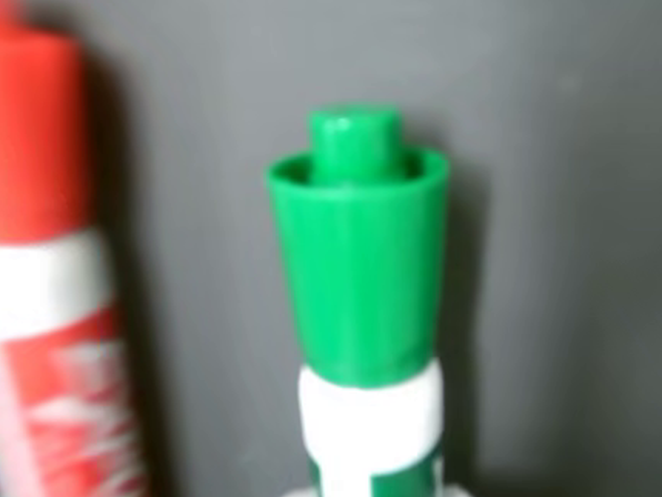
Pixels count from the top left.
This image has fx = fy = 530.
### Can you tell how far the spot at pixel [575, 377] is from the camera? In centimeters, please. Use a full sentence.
The range from the camera to the spot at pixel [575, 377] is 7.7 centimeters.

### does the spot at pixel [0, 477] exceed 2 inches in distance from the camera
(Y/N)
Y

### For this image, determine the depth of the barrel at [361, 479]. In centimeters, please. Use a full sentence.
The barrel at [361, 479] sits 6.4 centimeters from the camera.

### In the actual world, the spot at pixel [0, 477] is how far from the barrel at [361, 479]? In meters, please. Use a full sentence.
The spot at pixel [0, 477] and the barrel at [361, 479] are 0.104 meters apart.

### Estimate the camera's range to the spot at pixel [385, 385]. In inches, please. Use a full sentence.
The range from the camera to the spot at pixel [385, 385] is 2.4 inches.

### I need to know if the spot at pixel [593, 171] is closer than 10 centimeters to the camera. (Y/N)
Y

